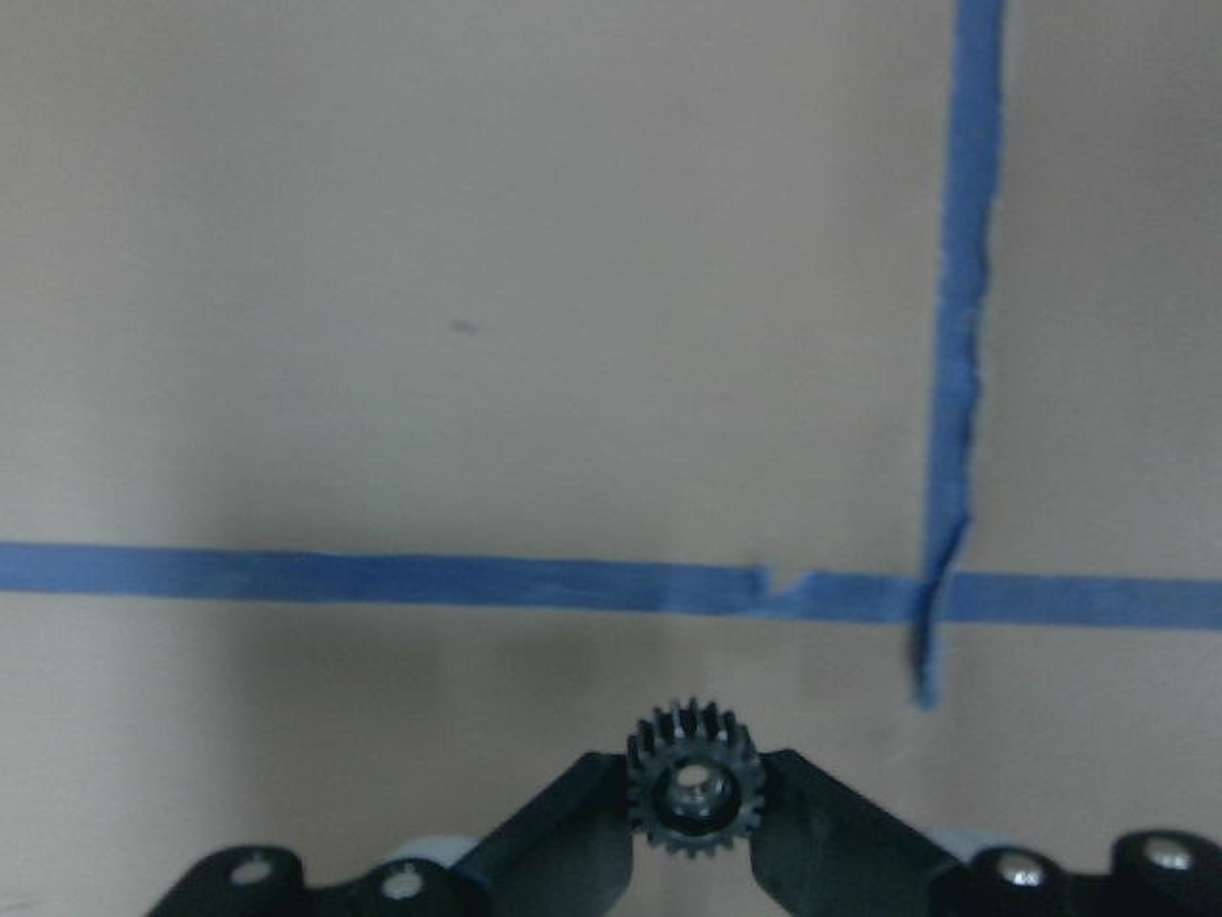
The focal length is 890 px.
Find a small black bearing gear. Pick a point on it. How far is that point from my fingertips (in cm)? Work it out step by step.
Where the fingertips would meet: pixel (684, 779), depth ≈ 16.0 cm
Small black bearing gear: pixel (694, 763), depth ≈ 13.7 cm
Forward = object depth - fingertip depth = 13.7 - 16.0 = -2.3 cm
Right of the fingertips ≈ 0.0 cm
Down from the fingertips ≈ -1.1 cm
Distance = √(forward² + right² + down²) = √((-2.3)² + 0.0² + (-1.1)²) = 2.5 cm
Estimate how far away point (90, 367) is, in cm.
17.0
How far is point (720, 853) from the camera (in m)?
0.11
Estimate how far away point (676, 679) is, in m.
0.18
